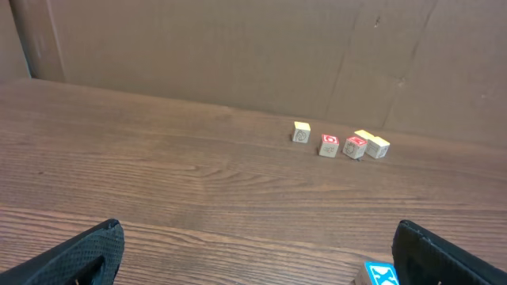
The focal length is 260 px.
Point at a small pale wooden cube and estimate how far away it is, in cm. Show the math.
Pixel: (329, 143)
Edge pixels: (327, 157), (331, 136)
Apparent size = √((331 − 327)² + (157 − 136)²) = 21 px
Real size ≈ 3.8 cm
Depth = focal length × real size / apparent size = 260 × 3.8 / 21 = 47.0 cm
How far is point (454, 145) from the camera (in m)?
0.60
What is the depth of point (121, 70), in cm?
58.8
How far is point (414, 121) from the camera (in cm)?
61.6
